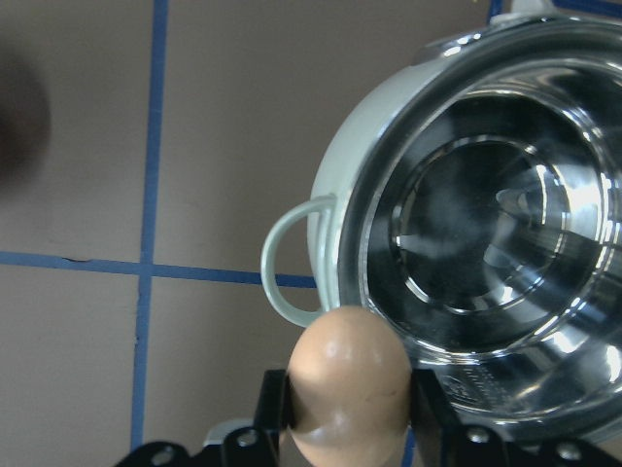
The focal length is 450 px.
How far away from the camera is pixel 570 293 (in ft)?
1.09

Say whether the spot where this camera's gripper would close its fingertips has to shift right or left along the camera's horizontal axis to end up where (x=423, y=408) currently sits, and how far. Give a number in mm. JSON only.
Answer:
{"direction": "right", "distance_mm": 19}

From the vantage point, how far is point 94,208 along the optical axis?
339 millimetres

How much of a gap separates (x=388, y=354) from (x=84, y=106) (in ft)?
0.96

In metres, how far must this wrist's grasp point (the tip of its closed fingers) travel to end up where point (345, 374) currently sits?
0.03

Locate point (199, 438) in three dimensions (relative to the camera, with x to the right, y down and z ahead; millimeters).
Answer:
(-99, 177, 386)

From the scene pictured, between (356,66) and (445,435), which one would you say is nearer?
(445,435)

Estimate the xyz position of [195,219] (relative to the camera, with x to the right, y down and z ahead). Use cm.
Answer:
(-9.2, -1.0, 34.8)

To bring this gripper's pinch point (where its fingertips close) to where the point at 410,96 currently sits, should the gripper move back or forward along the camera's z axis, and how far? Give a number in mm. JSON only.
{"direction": "forward", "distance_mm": 55}

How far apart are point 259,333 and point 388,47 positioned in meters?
0.25

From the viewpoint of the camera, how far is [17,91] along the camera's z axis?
1.042 ft

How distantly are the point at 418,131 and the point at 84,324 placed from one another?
29.7cm

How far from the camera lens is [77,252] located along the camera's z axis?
345mm

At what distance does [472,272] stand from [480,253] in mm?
16

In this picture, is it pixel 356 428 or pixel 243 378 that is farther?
pixel 243 378

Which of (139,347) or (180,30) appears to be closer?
(180,30)

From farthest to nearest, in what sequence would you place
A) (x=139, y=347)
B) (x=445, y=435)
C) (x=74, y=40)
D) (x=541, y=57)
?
1. (x=139, y=347)
2. (x=74, y=40)
3. (x=541, y=57)
4. (x=445, y=435)

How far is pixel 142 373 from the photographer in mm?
370

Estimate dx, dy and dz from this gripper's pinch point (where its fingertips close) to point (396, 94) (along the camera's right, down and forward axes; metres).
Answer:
(0.030, -0.131, 0.075)

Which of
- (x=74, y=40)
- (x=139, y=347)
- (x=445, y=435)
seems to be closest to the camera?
(x=445, y=435)

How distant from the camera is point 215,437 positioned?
115 mm

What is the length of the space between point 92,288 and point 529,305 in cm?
33.8

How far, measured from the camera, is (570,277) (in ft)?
1.10

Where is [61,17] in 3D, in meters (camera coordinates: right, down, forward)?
(-0.176, -0.150, 0.311)

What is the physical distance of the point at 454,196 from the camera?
33.4 cm

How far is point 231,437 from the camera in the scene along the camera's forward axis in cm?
11.3

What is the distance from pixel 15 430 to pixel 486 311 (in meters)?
0.40
